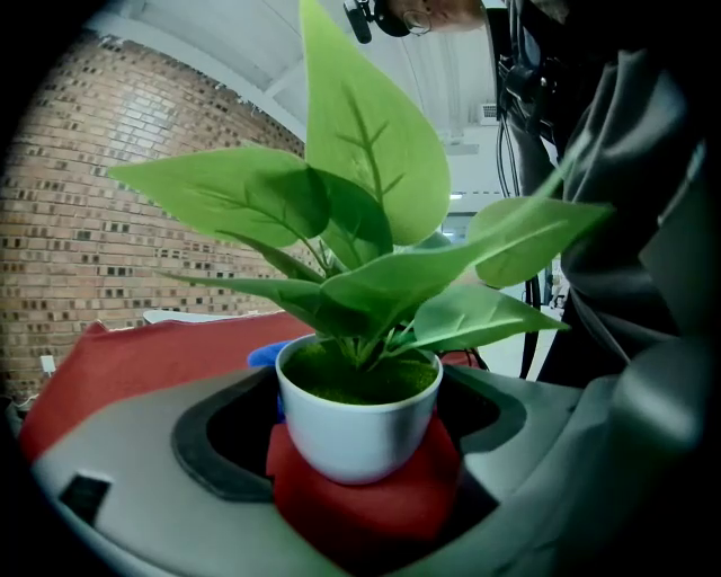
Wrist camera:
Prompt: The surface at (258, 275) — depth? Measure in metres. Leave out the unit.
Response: 1.62

